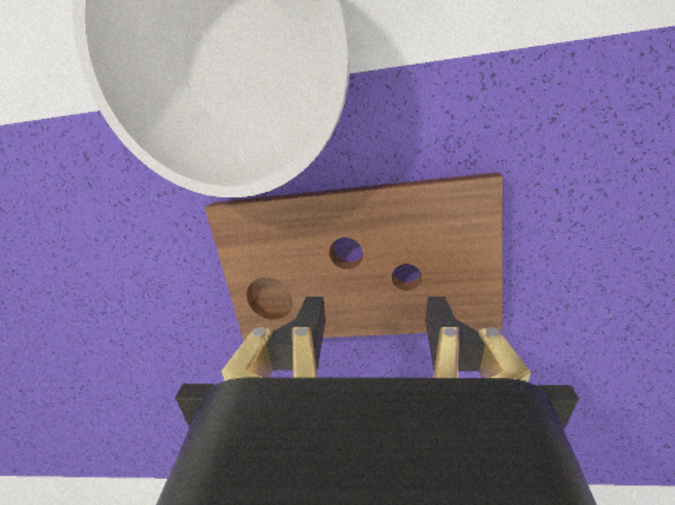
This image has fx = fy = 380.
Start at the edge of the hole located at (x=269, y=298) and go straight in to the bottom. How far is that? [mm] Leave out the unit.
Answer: 7
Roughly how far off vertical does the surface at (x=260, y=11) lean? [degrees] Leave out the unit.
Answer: 90
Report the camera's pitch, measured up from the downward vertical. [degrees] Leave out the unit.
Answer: 23
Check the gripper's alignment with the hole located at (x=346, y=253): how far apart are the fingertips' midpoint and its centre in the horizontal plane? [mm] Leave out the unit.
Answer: 21
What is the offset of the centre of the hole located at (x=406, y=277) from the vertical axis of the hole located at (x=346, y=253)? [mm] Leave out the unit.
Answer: 33
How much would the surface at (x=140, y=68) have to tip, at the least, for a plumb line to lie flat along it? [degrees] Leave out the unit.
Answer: 34
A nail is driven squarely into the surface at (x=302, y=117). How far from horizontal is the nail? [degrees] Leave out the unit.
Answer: 50
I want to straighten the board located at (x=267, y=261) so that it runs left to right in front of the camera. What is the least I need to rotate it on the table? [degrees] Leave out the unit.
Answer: 9
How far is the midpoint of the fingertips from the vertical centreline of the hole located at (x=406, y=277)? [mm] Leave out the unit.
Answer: 12
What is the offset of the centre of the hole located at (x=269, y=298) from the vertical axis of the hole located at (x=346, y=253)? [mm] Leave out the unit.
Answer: 52
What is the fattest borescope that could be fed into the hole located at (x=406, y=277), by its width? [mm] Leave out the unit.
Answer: 15
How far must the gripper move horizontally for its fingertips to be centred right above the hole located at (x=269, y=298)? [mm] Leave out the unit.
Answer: 65
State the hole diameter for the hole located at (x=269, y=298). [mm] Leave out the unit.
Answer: 26
